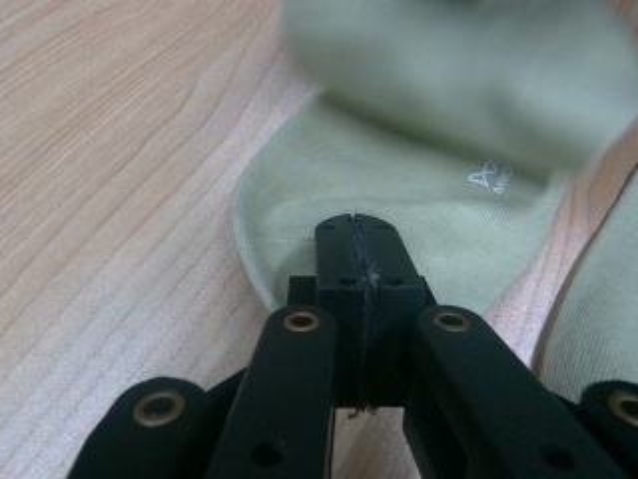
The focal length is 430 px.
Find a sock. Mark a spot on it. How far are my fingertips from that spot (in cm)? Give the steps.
Where the fingertips would meet: at (348, 268), depth ≈ 11.4 cm
Sock: at (485, 94), depth ≈ 12.7 cm
Forward = object depth − fingertip depth = 12.7 − 11.4 = 1.3 cm
Right of the fingertips ≈ 4.2 cm
Down from the fingertips ≈ -5.0 cm
Total distance = √(forward² + right² + down²) = √(1.3² + 4.2² + (-5.0)²) = 6.7 cm
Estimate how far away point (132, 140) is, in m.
0.13
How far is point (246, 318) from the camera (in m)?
0.11
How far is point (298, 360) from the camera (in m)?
0.06
